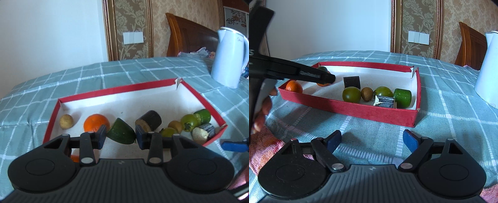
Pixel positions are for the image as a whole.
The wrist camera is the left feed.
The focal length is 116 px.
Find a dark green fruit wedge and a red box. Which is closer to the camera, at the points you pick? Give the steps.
Dark green fruit wedge: at (120, 132), depth ≈ 13.0 cm
Red box: at (109, 91), depth ≈ 26.8 cm
Compare the depths: 13.0 < 26.8
Closer to the camera: dark green fruit wedge
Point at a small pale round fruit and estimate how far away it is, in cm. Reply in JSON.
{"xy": [66, 121], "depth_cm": 20.0}
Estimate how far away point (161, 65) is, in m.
0.49
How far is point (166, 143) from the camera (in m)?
0.09
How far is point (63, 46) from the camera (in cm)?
66.1
